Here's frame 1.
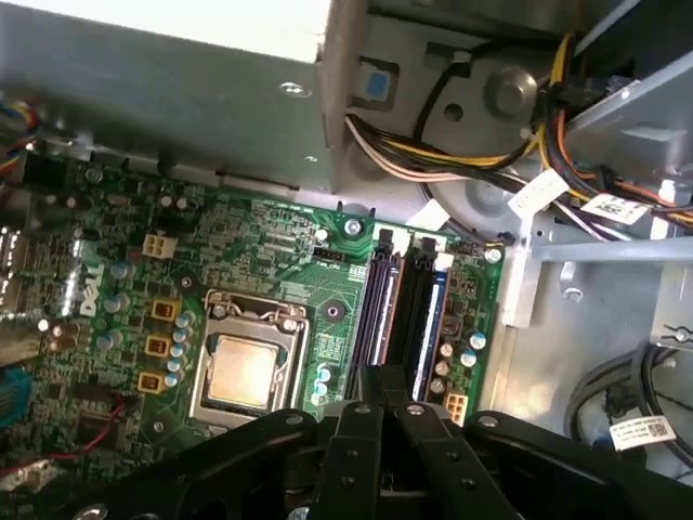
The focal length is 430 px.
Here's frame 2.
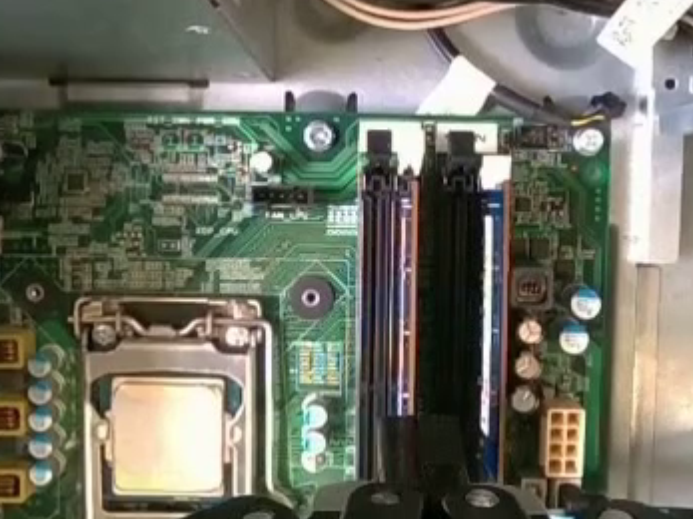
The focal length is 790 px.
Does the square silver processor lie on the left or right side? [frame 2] left
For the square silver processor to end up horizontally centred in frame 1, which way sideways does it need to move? right
